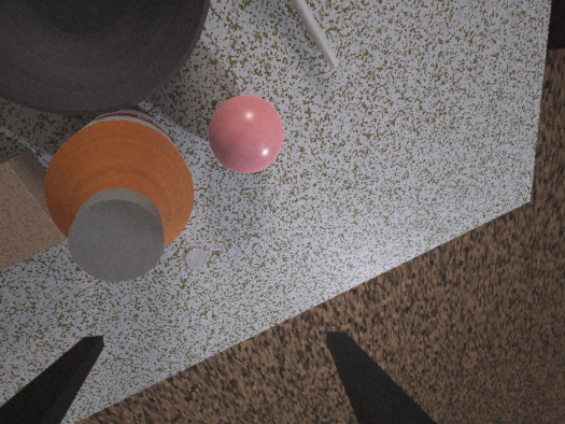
how much do we shift the wrist sideways to center the fingers on the coin
[m] Use a full sentence.
The left-right offset of the coin with respect to the end effector is 0.029 m to the left.
How far off is the ball from whoever took this picture in m? Use a full sentence.
Relative to the camera, the ball sits at a depth of 0.220 m.
What offset, measured in the gripper's frame, separates the fingertips from the bowl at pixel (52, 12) in m? Use a full sentence.
In gripper coordinates, the offset from the fingertips to the bowl is 0.108 m to the left, 0.153 m up and 0.125 m forward.
I need to know whether the bottle is less than 0.1 m from the hand's fingertips. (Y/N)
Y
How far is the coin beyond where the jaws currently end, along the gripper axis in m? Use a full sentence.
Counting only the direction the gripper points, the coin is ahead of the jaw tips by 0.171 m.
